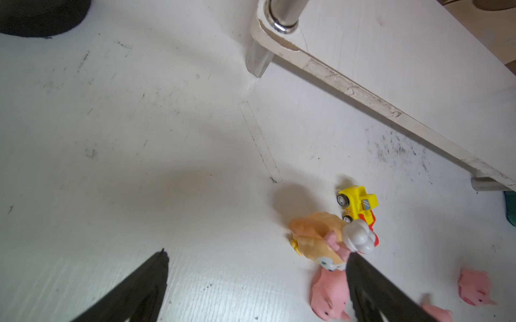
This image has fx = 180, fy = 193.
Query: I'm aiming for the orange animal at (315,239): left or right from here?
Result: Right.
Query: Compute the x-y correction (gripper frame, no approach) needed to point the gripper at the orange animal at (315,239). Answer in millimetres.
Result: Right: 46 mm, down: 30 mm.
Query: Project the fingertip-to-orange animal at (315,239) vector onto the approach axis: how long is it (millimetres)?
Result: 39 mm.
